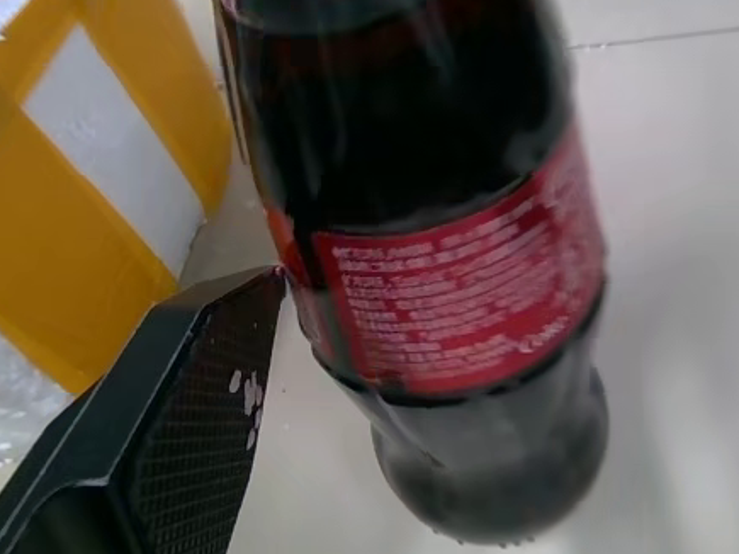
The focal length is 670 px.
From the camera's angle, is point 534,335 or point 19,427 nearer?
point 534,335

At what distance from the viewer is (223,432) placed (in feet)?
0.25

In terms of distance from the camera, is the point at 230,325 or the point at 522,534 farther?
the point at 522,534

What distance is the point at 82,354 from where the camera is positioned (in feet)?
0.65

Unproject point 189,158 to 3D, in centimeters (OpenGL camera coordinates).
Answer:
(-6.7, 4.4, -25.3)

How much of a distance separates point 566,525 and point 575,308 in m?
0.08

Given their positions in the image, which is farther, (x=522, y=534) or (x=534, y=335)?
(x=522, y=534)

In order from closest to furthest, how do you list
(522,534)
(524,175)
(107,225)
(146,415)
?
(146,415)
(524,175)
(522,534)
(107,225)

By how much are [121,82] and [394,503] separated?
154mm

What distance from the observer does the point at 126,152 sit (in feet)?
0.72

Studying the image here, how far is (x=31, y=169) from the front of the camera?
18.0cm

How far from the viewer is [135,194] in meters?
0.22

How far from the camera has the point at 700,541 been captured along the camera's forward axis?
15.0 cm

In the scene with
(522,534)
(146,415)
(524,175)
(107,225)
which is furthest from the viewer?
(107,225)

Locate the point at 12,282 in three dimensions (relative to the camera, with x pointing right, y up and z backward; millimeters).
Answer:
(-90, -1, -174)

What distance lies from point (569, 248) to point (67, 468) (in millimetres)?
71

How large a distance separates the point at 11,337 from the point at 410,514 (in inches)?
4.38

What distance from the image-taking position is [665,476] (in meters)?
0.16

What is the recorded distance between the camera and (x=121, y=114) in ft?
0.71

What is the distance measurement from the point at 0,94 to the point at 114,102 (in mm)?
46

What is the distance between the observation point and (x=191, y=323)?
7.5 cm

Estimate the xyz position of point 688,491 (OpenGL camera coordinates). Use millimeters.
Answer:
(77, -52, -157)

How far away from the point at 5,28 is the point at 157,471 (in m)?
0.15
